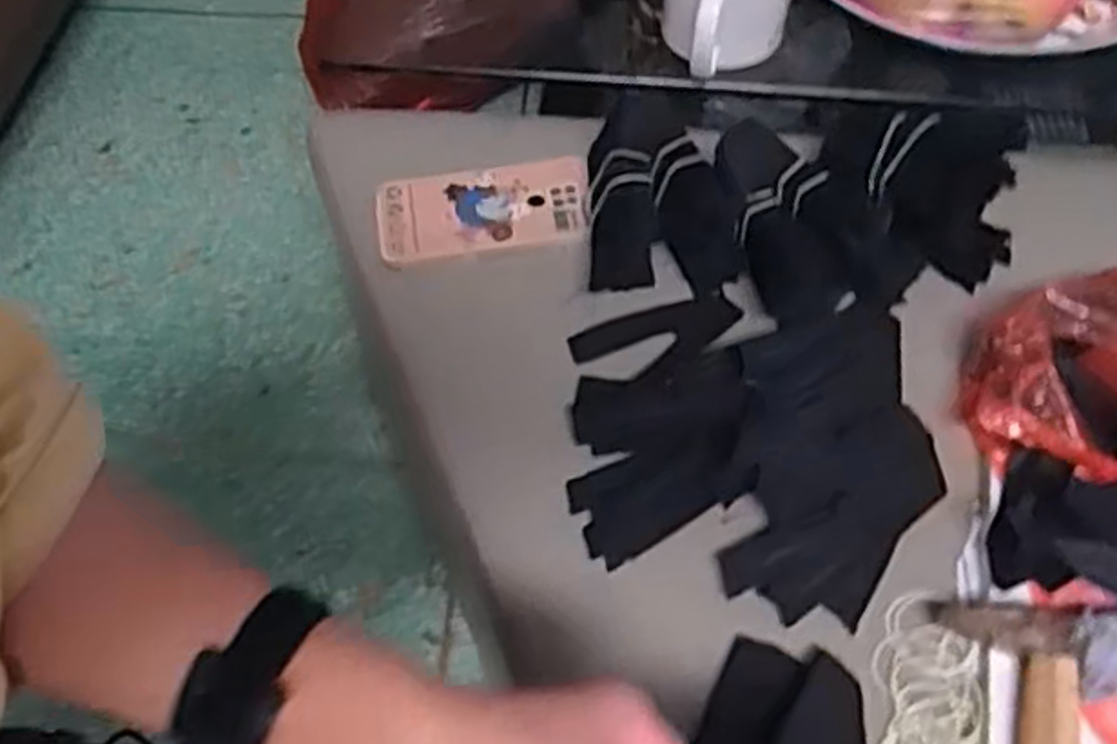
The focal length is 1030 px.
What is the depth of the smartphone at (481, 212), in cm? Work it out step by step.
Edge pixels: (376, 228), (588, 197)
Physical span across the line of sight ≈ 15.3 cm
Span in pixels = sqrt((588 - 376)^2 + (228 - 197)^2) = 214 px
Depth = focal length * physical span / span in pixels = 1030 * 15.3 / 214 = 73.6 cm
